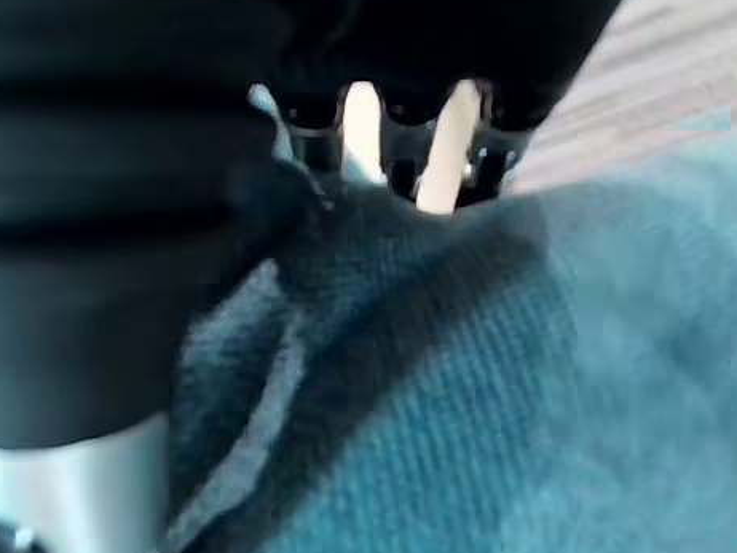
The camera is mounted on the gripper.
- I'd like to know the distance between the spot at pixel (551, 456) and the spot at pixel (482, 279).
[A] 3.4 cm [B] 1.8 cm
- A
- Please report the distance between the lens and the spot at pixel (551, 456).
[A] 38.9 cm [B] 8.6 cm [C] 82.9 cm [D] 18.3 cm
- B
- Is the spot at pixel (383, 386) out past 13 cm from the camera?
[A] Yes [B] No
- B
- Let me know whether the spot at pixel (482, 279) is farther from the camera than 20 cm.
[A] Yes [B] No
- B
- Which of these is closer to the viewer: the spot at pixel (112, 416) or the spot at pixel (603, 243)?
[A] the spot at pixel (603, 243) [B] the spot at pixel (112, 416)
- B
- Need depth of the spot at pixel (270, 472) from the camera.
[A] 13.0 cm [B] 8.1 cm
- B
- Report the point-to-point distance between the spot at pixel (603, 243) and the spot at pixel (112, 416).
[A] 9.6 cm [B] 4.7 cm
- A
